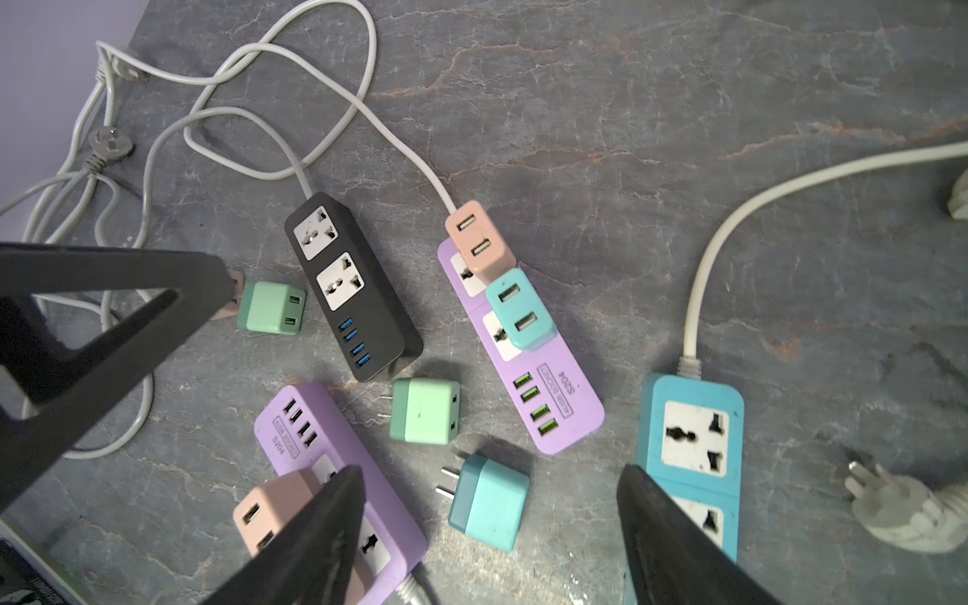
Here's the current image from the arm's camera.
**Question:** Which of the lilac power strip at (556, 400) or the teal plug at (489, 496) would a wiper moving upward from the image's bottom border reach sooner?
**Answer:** the teal plug

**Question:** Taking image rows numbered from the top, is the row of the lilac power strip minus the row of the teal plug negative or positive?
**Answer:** negative

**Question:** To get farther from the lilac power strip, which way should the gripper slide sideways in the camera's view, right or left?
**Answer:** left

